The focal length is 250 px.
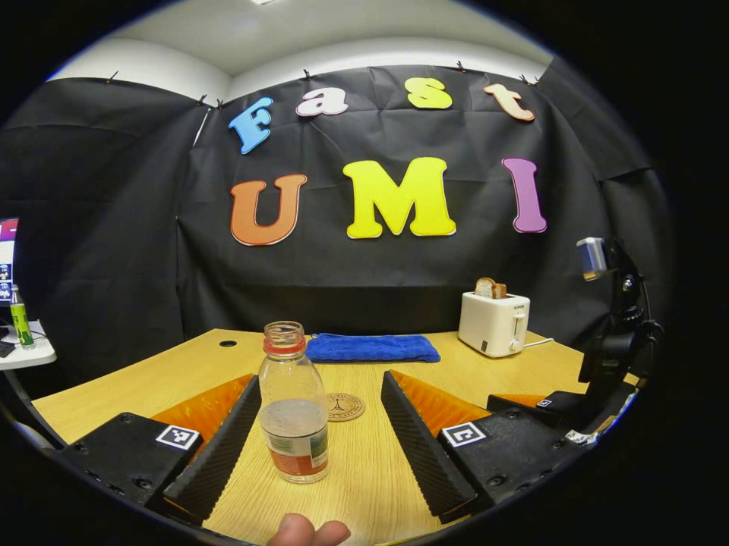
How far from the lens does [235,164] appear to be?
2.519 feet

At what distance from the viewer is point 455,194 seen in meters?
0.731

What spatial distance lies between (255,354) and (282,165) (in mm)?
719

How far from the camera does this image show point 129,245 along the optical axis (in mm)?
517

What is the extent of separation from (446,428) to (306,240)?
2.363 feet

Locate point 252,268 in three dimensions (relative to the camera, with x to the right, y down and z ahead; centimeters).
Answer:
(-35.9, -1.7, 72.1)

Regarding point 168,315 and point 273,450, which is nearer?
point 273,450

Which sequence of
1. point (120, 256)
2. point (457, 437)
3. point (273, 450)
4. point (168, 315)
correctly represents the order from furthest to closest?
point (168, 315) → point (120, 256) → point (273, 450) → point (457, 437)

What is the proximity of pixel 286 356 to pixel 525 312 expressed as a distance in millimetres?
540

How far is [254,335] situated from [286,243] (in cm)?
34.8

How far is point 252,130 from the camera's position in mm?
780

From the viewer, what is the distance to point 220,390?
10.2 centimetres

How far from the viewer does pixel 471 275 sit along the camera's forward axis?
72.4 centimetres

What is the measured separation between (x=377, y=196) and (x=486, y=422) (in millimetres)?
753

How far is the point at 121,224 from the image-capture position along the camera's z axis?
48.3cm

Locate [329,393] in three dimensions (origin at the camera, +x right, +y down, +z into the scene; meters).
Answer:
(-0.053, 0.234, 0.363)

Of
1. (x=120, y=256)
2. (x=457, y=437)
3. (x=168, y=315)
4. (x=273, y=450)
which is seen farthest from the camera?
(x=168, y=315)

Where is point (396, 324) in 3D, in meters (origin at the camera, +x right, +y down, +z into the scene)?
(0.104, 0.179, 0.738)

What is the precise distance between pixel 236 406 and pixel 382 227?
708 millimetres

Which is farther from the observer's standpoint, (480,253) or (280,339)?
(480,253)

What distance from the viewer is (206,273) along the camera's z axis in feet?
2.404

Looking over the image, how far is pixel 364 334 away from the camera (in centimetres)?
74.0

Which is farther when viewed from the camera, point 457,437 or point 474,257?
point 474,257
